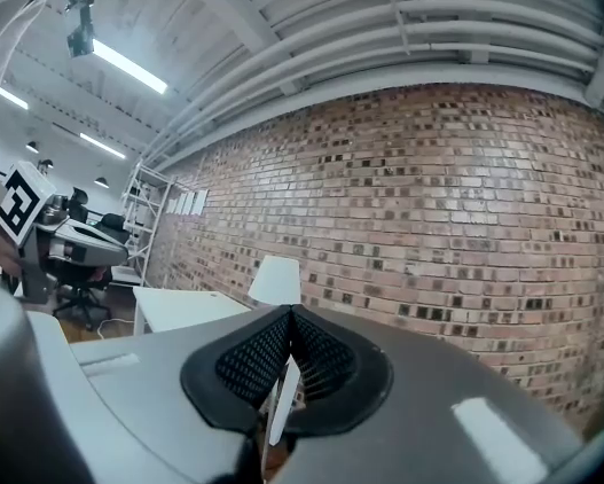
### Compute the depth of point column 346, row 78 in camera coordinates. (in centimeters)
108.5 cm.

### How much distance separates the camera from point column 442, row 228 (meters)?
0.665 m.

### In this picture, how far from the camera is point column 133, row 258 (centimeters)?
253.8 cm.

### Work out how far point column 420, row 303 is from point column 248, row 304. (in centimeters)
96.2 cm.

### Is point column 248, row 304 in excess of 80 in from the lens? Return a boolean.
False

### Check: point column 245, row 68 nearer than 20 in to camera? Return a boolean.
False

